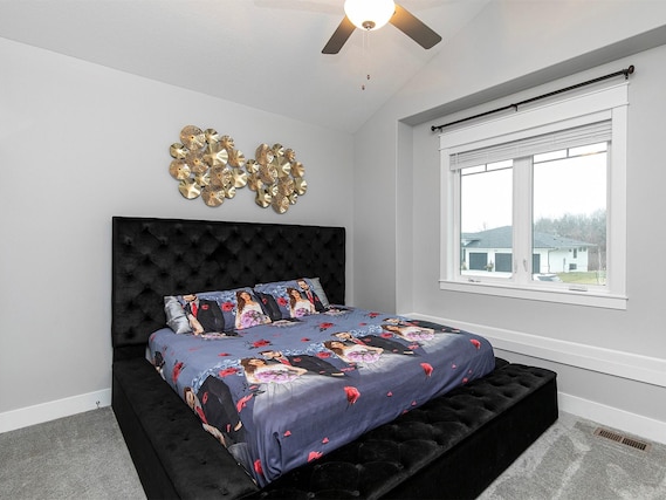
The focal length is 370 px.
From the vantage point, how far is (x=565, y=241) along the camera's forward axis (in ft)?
9.29

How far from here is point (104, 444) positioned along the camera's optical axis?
2.29 meters

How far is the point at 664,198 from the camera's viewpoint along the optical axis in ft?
7.50

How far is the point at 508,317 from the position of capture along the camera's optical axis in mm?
3107

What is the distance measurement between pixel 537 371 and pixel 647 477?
0.73 m

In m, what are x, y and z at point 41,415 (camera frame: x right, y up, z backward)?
(-1.99, -1.13, -2.59)

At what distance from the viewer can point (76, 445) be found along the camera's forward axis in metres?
2.28

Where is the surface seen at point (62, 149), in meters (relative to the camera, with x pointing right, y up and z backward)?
(-1.90, 0.71, -2.66)

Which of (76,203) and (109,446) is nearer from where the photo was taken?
(109,446)

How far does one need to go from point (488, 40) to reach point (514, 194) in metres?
1.31

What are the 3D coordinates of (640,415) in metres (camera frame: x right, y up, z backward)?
(2.00, -1.07, -2.29)

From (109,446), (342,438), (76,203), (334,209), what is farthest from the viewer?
(334,209)

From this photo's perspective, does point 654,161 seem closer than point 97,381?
Yes

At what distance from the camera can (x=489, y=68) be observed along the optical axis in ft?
9.85

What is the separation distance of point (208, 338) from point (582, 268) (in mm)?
2802

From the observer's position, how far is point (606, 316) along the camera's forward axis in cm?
253

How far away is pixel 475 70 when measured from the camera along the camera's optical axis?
10.2ft

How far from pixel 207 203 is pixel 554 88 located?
3000 mm

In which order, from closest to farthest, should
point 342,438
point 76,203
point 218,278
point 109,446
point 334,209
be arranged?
point 342,438, point 109,446, point 76,203, point 218,278, point 334,209

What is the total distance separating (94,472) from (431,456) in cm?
179

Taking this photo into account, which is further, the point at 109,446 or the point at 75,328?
the point at 75,328

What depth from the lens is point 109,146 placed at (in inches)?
112

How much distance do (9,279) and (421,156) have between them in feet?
11.6
